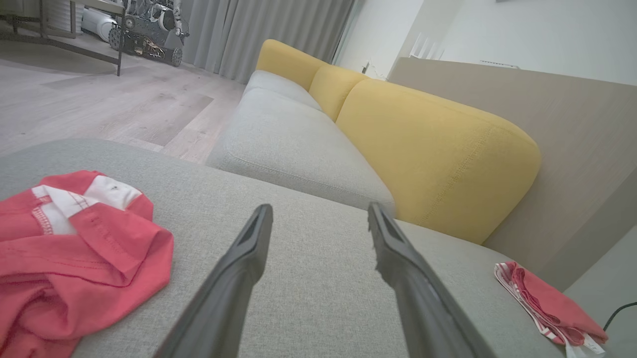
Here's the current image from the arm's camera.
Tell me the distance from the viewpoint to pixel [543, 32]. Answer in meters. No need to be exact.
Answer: About 1.06m.
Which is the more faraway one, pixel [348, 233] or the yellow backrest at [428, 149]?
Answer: The yellow backrest at [428, 149], I'd say.
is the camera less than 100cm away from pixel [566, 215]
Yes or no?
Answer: Yes
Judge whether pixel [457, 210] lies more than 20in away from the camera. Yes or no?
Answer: Yes
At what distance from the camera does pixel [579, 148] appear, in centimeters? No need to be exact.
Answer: About 66cm.
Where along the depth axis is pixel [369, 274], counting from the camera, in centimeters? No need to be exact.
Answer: That's 32cm.
